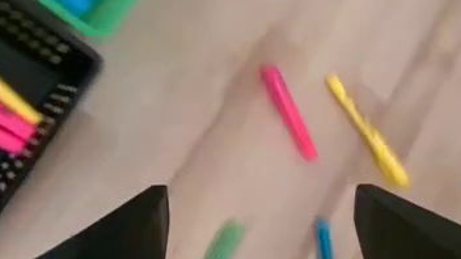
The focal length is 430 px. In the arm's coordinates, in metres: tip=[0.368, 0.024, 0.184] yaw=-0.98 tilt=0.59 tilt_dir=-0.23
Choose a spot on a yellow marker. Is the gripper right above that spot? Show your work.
Yellow marker: at (390, 168)
Going straight down, the gripper lands at: (117, 171)
Gap right in the picture ~ 0.243 m
Gap up in the picture ~ -0.002 m
Picture right, in the arm's axes = (cos(yaw), sin(yaw)) = (cos(-0.98), sin(-0.98)) = (0.557, -0.830)
Picture up, in the arm's axes = (-sin(yaw), cos(yaw)) = (0.830, 0.557)
Move = gap right * picture right + gap up * picture up = 0.243 * (0.557, -0.830) + (-0.002) * (0.830, 0.557) = (0.134, -0.203) m
New position = tip + move = (0.368, 0.024) + (0.134, -0.203) = (0.502, -0.179) m
Distance to move = sqrt(0.134**2 + (-0.203)**2) = 0.243 m
Lined up (within 0.02 m)? 0.243 >= 0.02, so no
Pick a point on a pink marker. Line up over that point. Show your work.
Pink marker: at (271, 76)
Going straight down, the gripper lands at: (117, 171)
Gap right in the picture ~ 0.113 m
Gap up in the picture ~ 0.070 m
Picture right, in the arm's axes = (cos(yaw), sin(yaw)) = (cos(-0.98), sin(-0.98)) = (0.557, -0.830)
Picture up, in the arm's axes = (-sin(yaw), cos(yaw)) = (0.830, 0.557)
Move = gap right * picture right + gap up * picture up = 0.113 * (0.557, -0.830) + 0.070 * (0.830, 0.557) = (0.121, -0.055) m
New position = tip + move = (0.368, 0.024) + (0.121, -0.055) = (0.489, -0.031) m
Distance to move = sqrt(0.121**2 + (-0.055)**2) = 0.133 m
Lined up before the move (within 0.02 m)? 0.133 >= 0.02, so no
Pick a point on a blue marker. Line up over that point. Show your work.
Blue marker: at (324, 234)
Going straight down, the gripper lands at: (117, 171)
Gap right in the picture ~ 0.171 m
Gap up in the picture ~ -0.057 m
Picture right, in the arm's axes = (cos(yaw), sin(yaw)) = (cos(-0.98), sin(-0.98)) = (0.557, -0.830)
Picture up, in the arm's axes = (-sin(yaw), cos(yaw)) = (0.830, 0.557)
Move = gap right * picture right + gap up * picture up = 0.171 * (0.557, -0.830) + (-0.057) * (0.830, 0.557) = (0.048, -0.174) m
New position = tip + move = (0.368, 0.024) + (0.048, -0.174) = (0.416, -0.150) m
Distance to move = sqrt(0.048**2 + (-0.174)**2) = 0.180 m
Lined up before the move (within 0.02 m)? 0.180 >= 0.02, so no
